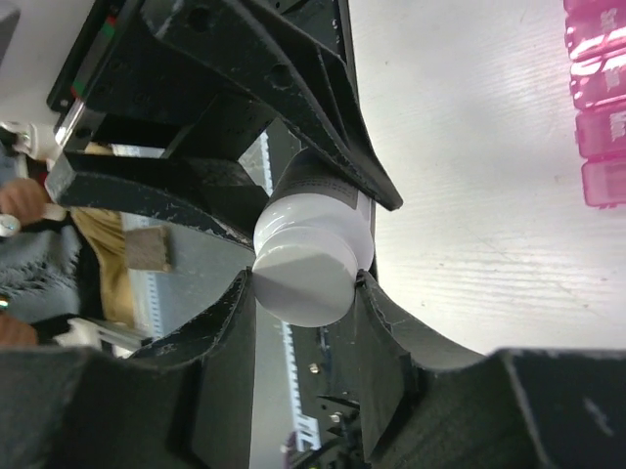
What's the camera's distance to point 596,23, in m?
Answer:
0.209 meters
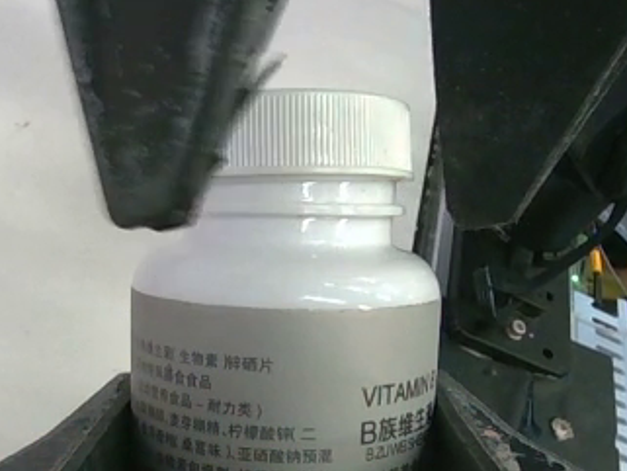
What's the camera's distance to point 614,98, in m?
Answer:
0.332 meters
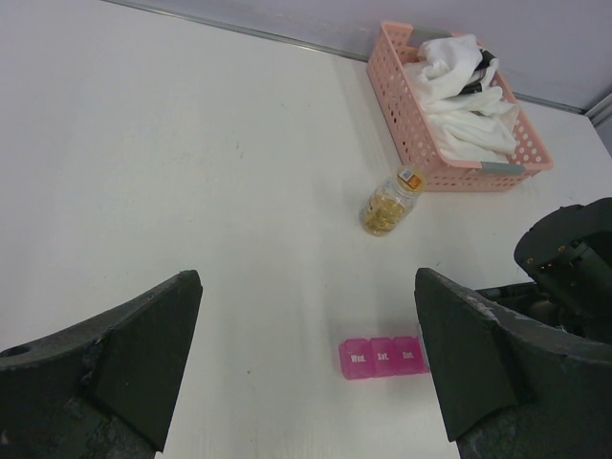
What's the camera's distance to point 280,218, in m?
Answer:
0.456 meters
